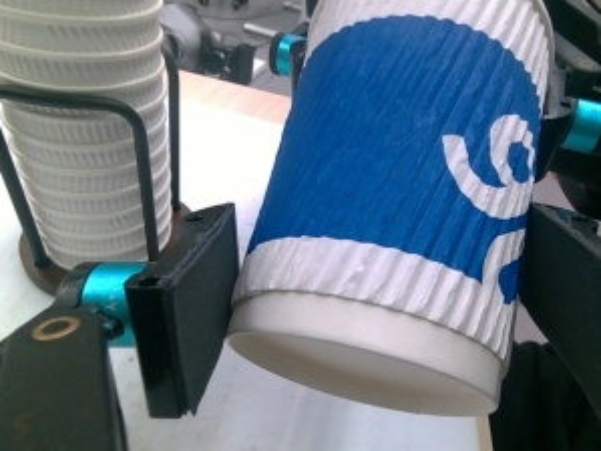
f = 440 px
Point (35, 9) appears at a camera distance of 7.2 inches.
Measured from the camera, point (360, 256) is 2.7 inches away.
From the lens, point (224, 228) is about 3.6 inches away.
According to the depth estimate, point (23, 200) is 9.6 inches from the camera.
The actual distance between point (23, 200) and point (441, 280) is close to 9.6 inches.
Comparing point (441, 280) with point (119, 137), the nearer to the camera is point (441, 280).
